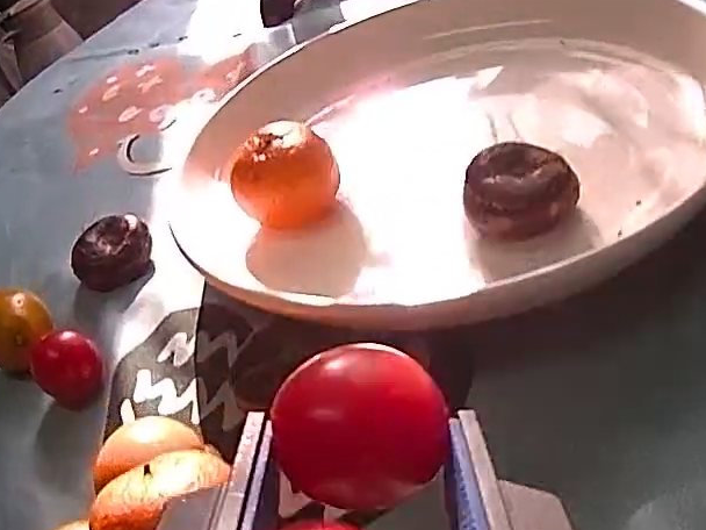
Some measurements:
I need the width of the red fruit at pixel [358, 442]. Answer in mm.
28 millimeters
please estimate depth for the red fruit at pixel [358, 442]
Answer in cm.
10.9 centimeters
